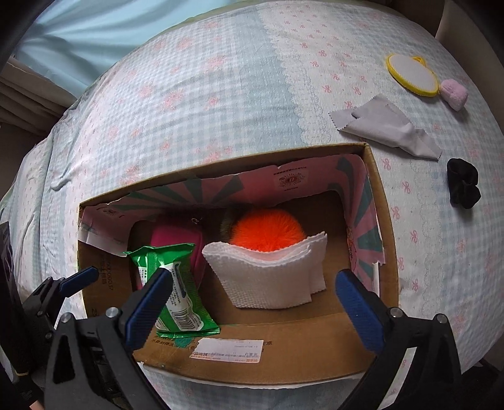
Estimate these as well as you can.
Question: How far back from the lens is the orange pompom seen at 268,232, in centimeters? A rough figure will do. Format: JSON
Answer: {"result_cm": 16}

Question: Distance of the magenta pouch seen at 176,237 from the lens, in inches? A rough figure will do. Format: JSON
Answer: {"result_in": 8}

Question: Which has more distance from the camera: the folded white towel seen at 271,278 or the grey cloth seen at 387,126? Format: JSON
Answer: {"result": "grey cloth"}

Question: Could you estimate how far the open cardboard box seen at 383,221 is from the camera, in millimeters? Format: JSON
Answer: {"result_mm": 106}

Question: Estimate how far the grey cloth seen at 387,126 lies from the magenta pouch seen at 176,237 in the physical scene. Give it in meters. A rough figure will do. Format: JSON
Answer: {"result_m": 0.30}

